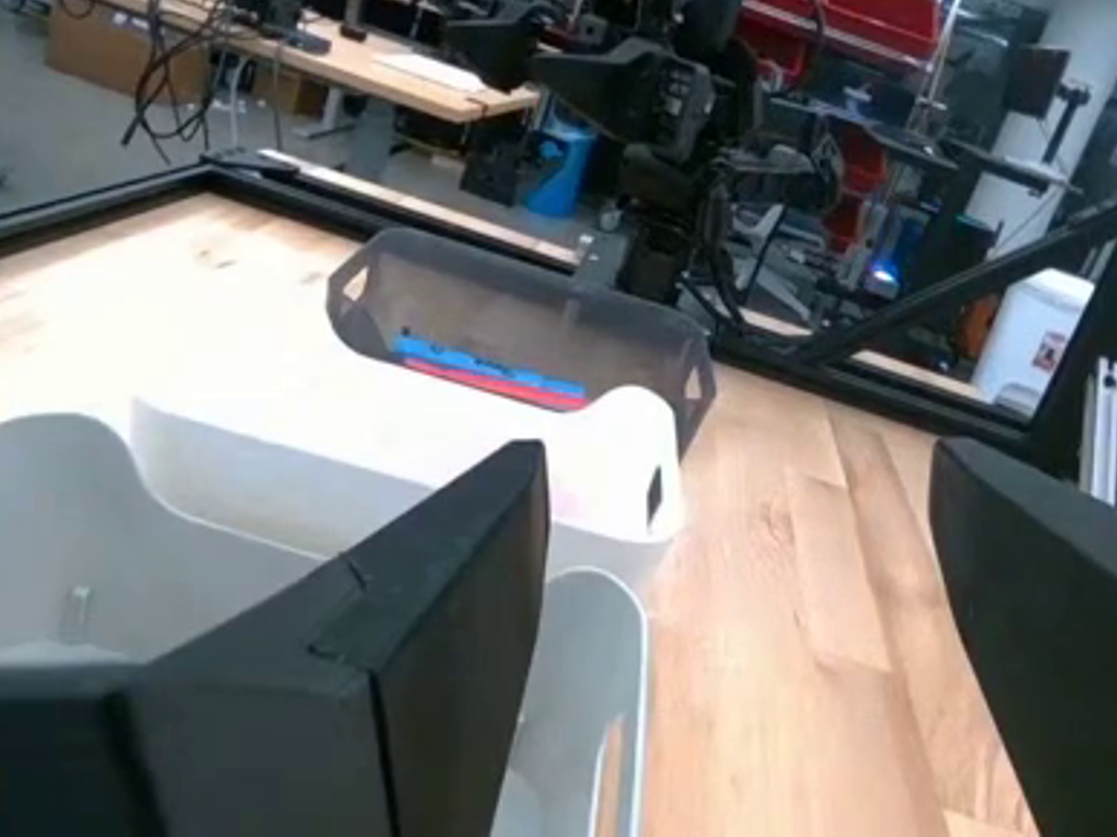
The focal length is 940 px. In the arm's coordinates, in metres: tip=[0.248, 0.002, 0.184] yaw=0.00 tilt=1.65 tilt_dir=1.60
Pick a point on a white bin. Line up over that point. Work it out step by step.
White bin: at (67, 575)
Where the gripper would land: below the picture
Offset right in the picture ≈ -0.143 m
Offset up in the picture ≈ 0.144 m
Picture right, in the arm's axes = (cos(yaw), sin(yaw)) = (cos(0.00), sin(0.00)) = (1.000, 0.000)
Picture up, in the arm's axes = (-sin(yaw), cos(yaw)) = (0.000, 1.000)
Move = offset right × picture right + offset up × picture up = -0.143 × (1.000, 0.000) + 0.144 × (0.000, 1.000) = (-0.143, 0.144) m
Target = tip + move = (0.248, 0.002) + (-0.143, 0.144) = (0.105, 0.146) m
Distance to move = √((-0.143)² + 0.144²) = 0.203 m
Lined up before the move (within 0.02 m)? 0.203 ≥ 0.02, so no
